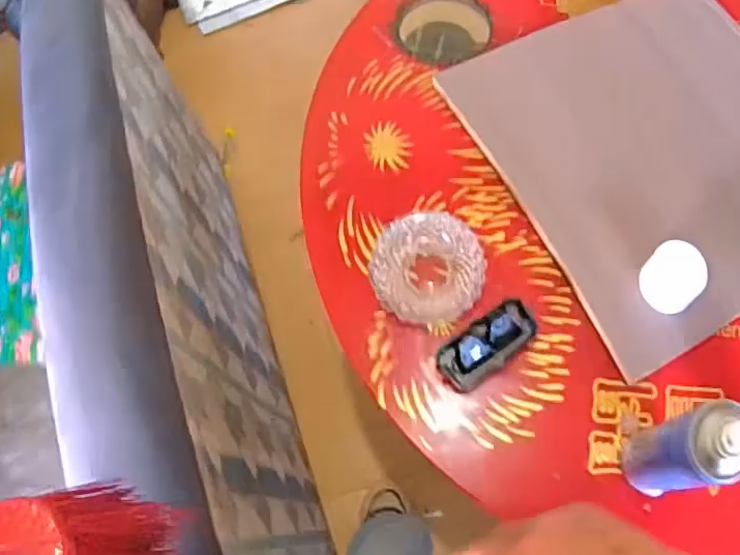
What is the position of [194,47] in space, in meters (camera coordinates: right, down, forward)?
(-0.610, -0.835, 2.114)

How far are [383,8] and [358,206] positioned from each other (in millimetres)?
316

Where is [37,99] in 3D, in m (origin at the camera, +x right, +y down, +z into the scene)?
(-0.420, -0.239, 0.717)

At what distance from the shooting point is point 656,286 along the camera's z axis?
620mm

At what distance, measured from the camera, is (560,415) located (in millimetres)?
629

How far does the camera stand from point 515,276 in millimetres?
671

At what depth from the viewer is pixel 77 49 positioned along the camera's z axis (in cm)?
73.0

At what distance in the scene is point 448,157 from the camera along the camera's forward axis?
0.742 meters

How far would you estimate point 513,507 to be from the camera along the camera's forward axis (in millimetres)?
602

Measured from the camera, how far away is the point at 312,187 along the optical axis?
75.7cm

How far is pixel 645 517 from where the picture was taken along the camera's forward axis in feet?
1.875

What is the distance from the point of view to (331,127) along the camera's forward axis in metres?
0.776

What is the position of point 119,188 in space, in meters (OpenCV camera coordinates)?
(-0.279, -0.104, 0.672)
